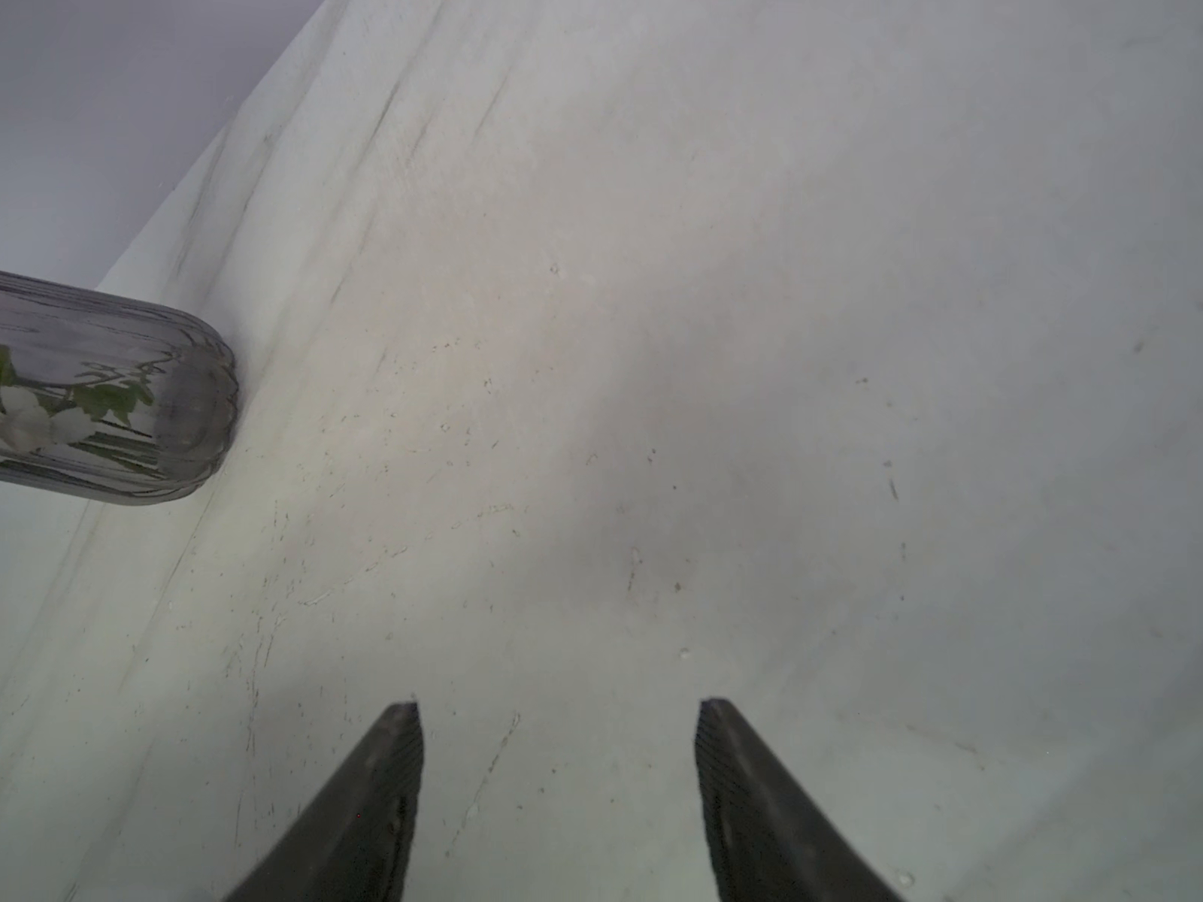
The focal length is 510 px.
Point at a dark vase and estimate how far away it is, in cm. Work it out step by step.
Pixel: (37, 383)
Opposite edges: (6, 479), (47, 283)
Span in pixels = sqrt((47 - 6)^2 + (479 - 283)^2) = 200 px
Physical span ≈ 8.4 cm
Distance = focal length * physical span / span in pixels = 510 * 8.4 / 200 = 21.4 cm
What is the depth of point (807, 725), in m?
0.132
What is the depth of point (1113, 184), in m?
0.119
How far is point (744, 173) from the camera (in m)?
0.164
